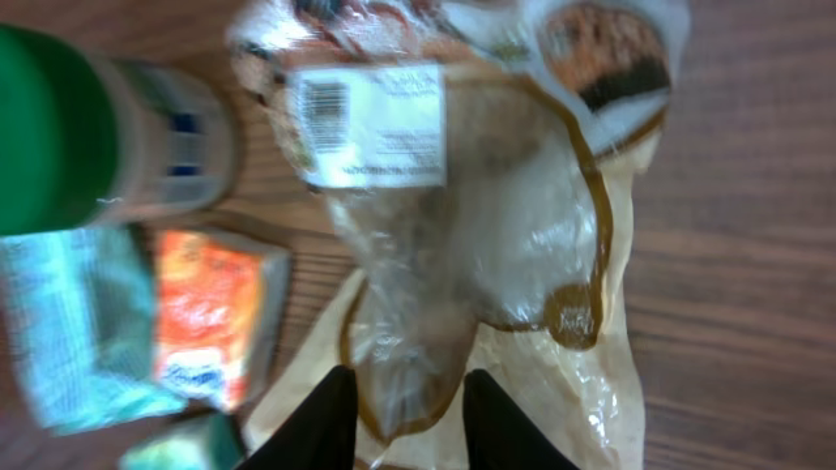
Looking at the picture, would you say the barcode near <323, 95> is left or right of the green ribbed cap near <59, 135>?

right

In this photo, with respect to the white printed label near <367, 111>, does the green ribbed cap near <59, 135> appear left or right?

left

If we drive the gripper forward 10 cm, do the fingertips stop short of the point where they'd be even with the green ribbed cap near <59, 135>?

no

To narrow the gap to the white printed label, which vertical direction should the gripper move in the picture?

up

